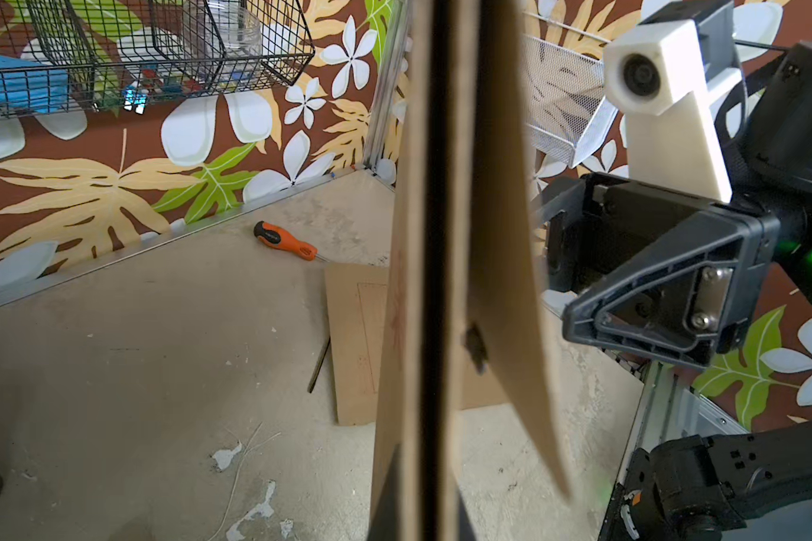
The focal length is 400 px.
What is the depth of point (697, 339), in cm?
17.1
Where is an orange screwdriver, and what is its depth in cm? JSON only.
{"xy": [271, 234], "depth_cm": 66.0}
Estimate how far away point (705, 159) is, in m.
0.179
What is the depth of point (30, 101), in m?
0.328
